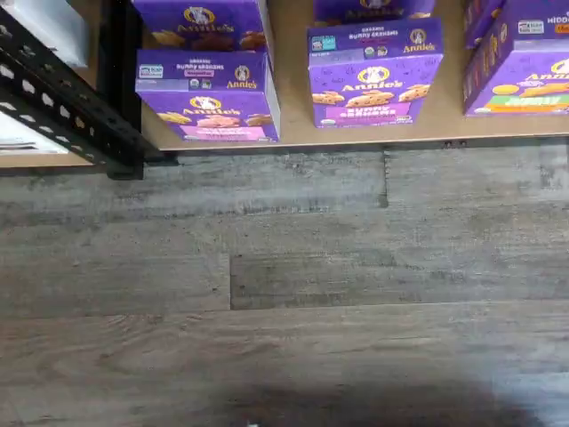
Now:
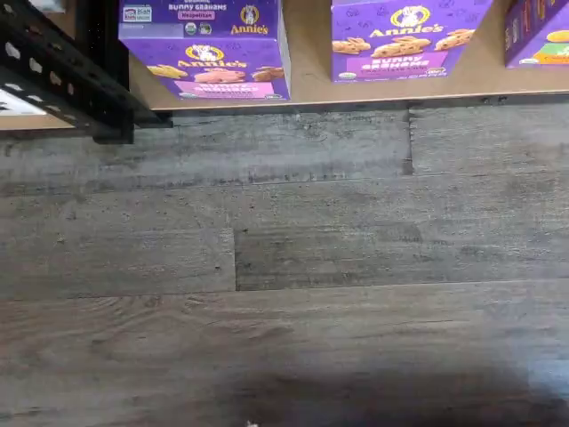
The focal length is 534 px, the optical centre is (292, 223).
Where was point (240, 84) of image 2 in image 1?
[236, 128]
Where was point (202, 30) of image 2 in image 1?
[203, 85]
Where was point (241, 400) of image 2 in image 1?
[233, 410]
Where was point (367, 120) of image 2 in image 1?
[348, 160]
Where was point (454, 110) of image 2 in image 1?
[423, 152]
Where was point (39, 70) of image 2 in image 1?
[67, 116]
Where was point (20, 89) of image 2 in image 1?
[51, 131]
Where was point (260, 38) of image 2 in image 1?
[250, 92]
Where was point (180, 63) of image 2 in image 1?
[185, 111]
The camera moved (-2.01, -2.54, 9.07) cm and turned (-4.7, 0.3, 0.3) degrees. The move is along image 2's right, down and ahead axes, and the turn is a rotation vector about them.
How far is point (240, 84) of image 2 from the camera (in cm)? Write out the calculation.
Match in image 1: (236, 128)
Lens distortion: small
Corrected for the turn = (236, 128) rotated by (4.7, -0.3, -0.3) degrees = (231, 82)
Parallax in x = 231 - 240 = -9 px, too small to triangulate
Depth ≈ 57.6 cm
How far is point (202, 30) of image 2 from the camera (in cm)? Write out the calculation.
Match in image 1: (203, 85)
Lens distortion: small
Corrected for the turn = (203, 85) rotated by (4.7, -0.3, -0.3) degrees = (197, 37)
Parallax in y = 37 - 30 = 7 px, too small to triangulate
Depth ≈ 45.7 cm
